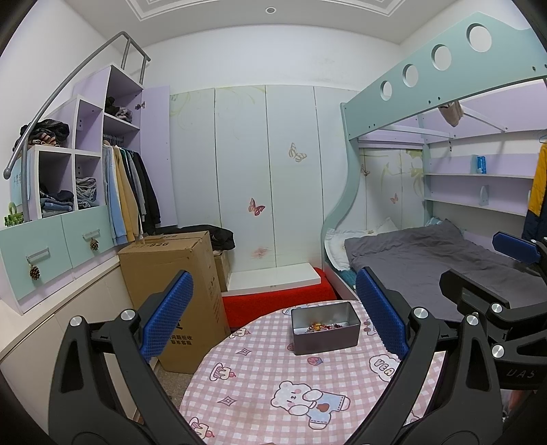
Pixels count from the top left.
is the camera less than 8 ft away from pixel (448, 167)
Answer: Yes.
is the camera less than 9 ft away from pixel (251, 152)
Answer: Yes.
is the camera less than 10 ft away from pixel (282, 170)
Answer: Yes.
